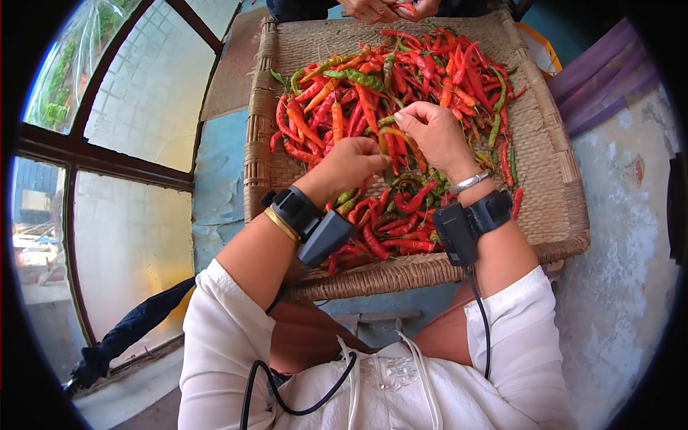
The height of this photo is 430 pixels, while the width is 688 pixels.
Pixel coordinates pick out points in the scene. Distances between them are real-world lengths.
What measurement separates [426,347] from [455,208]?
28.4 cm

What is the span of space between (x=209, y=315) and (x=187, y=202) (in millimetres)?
783

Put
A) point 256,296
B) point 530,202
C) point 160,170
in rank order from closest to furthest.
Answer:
1. point 256,296
2. point 530,202
3. point 160,170

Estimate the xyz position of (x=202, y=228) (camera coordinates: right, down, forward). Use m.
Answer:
(-0.588, 0.077, 0.744)

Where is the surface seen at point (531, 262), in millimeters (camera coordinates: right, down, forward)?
(205, 60, 180)

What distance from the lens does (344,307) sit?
0.680 m

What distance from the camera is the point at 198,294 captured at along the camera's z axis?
0.186 m

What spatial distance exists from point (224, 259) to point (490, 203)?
0.291 m

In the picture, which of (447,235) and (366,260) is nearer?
(447,235)

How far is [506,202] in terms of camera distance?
0.198m

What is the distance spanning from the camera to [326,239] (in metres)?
0.236

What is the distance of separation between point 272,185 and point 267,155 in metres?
0.048

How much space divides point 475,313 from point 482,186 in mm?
168

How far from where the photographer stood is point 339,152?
256mm

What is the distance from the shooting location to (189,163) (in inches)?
29.93

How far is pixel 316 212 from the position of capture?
24.9 cm

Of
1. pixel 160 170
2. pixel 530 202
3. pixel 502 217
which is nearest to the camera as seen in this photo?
pixel 502 217

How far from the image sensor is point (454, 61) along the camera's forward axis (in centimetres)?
30.8

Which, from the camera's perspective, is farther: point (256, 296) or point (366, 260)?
point (366, 260)

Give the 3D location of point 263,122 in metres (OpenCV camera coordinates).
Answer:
(-0.143, -0.144, 0.328)

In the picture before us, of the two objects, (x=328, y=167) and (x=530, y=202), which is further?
(x=530, y=202)

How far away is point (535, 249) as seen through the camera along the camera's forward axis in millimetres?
234

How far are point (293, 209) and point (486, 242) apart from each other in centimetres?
21.6
